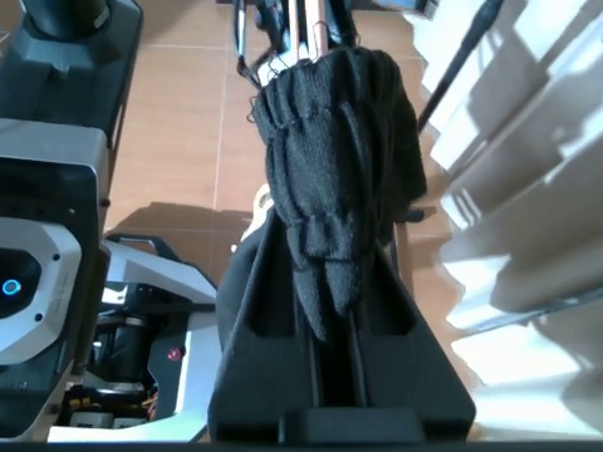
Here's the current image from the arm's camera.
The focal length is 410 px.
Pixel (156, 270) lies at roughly 101.4 cm from the camera.
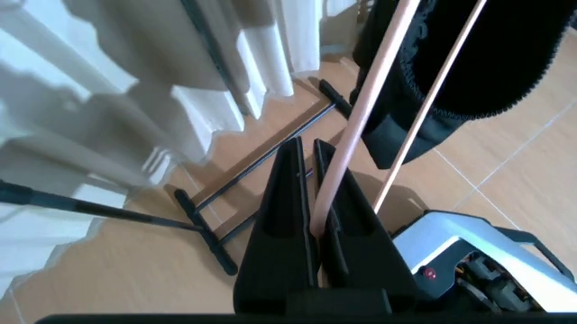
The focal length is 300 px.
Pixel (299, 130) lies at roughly 121.4 cm from the camera.
